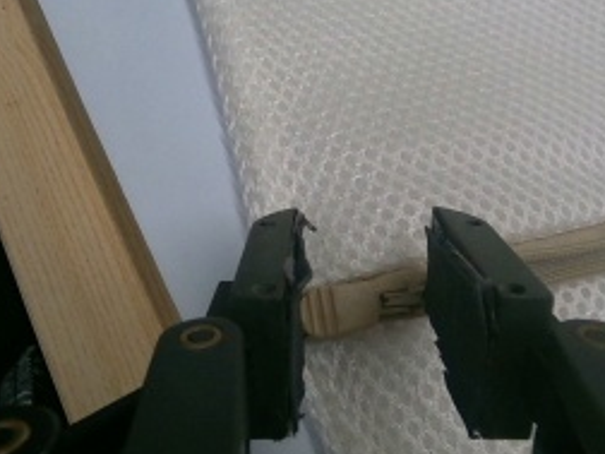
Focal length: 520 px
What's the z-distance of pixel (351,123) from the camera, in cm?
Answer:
That's 14.4 centimeters.
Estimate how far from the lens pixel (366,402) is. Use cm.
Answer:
10.1 centimeters or so.
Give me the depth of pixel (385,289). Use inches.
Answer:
Maybe 4.3 inches.
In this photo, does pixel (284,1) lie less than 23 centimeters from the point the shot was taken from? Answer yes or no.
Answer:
yes
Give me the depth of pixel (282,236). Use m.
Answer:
The camera is 0.092 meters from pixel (282,236).
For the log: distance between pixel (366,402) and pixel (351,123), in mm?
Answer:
Around 76 millimeters.
